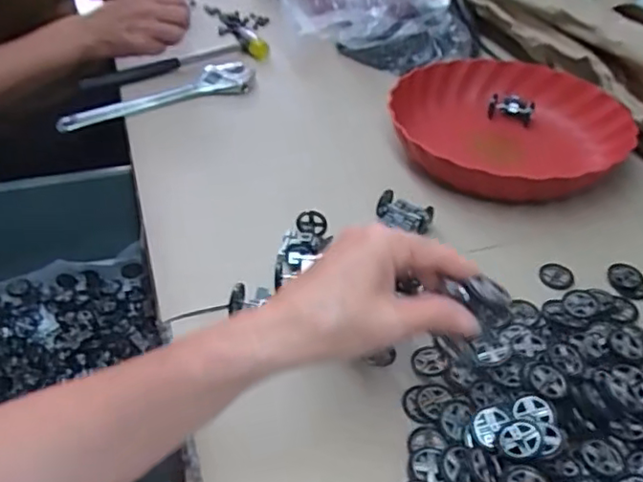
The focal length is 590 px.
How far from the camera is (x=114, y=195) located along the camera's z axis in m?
0.711

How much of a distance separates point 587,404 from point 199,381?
0.251 meters

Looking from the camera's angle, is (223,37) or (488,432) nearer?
(488,432)

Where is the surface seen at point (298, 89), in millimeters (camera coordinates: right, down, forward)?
(-29, -185, 720)

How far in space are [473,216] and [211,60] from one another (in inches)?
16.62

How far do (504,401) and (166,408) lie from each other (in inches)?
8.62

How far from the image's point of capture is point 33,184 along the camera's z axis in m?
0.697

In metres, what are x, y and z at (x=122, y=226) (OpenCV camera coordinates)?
(-0.248, -0.019, 0.738)

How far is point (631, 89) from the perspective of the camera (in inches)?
25.77

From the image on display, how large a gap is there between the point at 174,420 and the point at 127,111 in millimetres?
468

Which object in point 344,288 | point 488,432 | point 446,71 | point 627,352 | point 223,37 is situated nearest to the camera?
point 344,288

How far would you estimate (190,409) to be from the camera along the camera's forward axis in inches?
12.40

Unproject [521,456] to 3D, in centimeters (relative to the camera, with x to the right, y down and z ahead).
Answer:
(11.8, 12.8, 34.9)

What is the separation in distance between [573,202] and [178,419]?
429 millimetres

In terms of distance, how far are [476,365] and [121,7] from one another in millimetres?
593

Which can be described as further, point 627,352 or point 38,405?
point 627,352

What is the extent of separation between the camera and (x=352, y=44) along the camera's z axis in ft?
2.598

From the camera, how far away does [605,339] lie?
432 millimetres

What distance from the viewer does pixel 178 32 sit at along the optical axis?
0.751m

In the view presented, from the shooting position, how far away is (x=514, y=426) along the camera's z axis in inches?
14.30

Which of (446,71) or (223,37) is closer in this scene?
(446,71)

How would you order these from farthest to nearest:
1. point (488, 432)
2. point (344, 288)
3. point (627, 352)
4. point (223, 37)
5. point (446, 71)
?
point (223, 37), point (446, 71), point (627, 352), point (488, 432), point (344, 288)

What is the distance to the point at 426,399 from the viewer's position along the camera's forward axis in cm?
40.1
